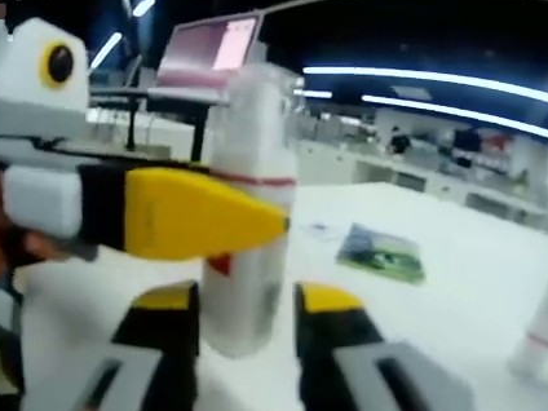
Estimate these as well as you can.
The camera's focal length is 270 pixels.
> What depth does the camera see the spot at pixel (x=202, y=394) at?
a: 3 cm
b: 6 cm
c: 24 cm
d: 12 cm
d: 12 cm
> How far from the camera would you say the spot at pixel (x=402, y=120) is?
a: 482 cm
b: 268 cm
a: 482 cm
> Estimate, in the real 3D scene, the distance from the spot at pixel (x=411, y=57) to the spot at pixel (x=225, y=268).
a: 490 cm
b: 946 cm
a: 490 cm
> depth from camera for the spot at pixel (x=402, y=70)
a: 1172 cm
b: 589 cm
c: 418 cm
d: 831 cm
c: 418 cm
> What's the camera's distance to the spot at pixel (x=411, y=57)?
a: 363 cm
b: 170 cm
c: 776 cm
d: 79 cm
a: 363 cm
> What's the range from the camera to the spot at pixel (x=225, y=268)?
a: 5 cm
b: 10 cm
b: 10 cm
